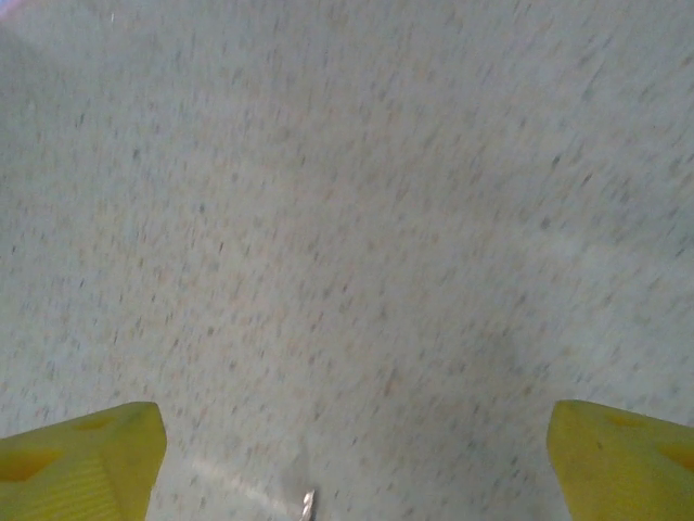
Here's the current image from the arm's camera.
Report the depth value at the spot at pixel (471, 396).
190 mm.

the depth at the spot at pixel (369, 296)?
214 mm.

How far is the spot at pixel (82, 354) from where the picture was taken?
259 mm.

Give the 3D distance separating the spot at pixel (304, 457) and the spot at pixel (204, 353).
79 mm.

